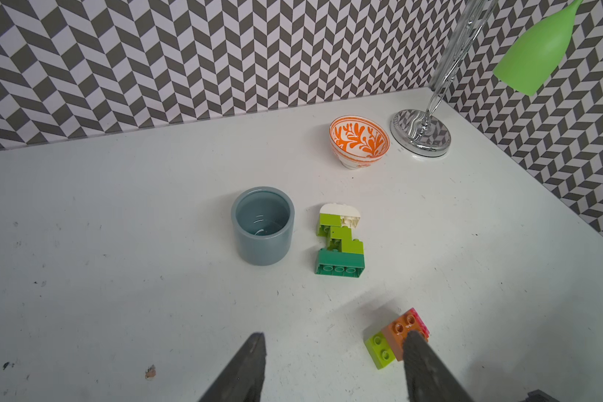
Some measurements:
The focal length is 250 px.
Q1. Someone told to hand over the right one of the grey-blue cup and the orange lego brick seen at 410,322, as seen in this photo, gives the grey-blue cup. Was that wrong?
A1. yes

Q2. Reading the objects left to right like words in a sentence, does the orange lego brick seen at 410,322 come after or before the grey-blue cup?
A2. after

